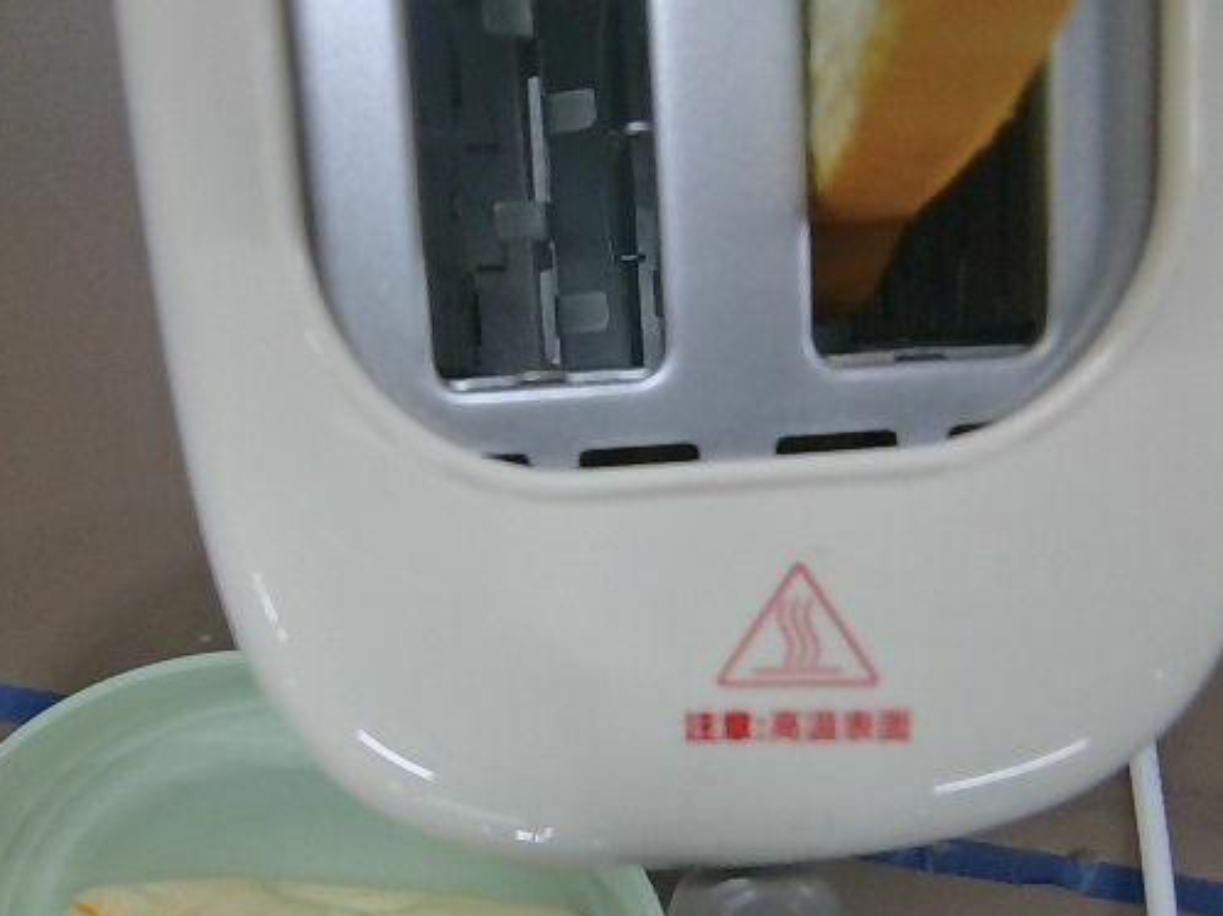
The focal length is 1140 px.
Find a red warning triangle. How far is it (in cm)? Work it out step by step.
Position in the image: (801, 644)
Endpoints: (798, 566), (798, 686)
Apparent span = 686 - 566 = 120 px
Physical span ≈ 1.3 cm
Distance = focal length × physical span / apparent span = 1140 × 1.3 / 120 = 12.3 cm
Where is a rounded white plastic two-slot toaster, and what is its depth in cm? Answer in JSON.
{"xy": [615, 553], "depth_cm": 12.4}
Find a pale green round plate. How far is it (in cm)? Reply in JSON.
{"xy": [163, 774], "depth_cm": 28.4}
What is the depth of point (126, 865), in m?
0.288
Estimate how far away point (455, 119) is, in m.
0.139
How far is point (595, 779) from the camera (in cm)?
12.9
